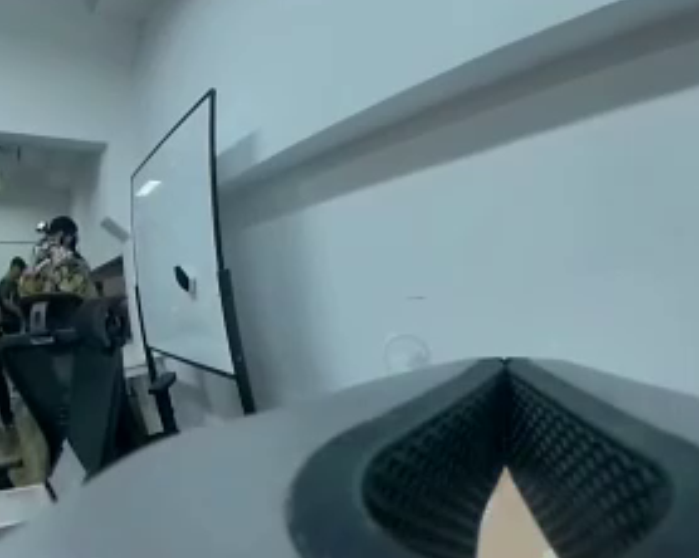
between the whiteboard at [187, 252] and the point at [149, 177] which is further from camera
point at [149, 177]
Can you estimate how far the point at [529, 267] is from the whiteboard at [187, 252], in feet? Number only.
3.7
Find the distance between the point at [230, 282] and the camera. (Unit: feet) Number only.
3.9
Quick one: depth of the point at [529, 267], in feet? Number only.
2.6
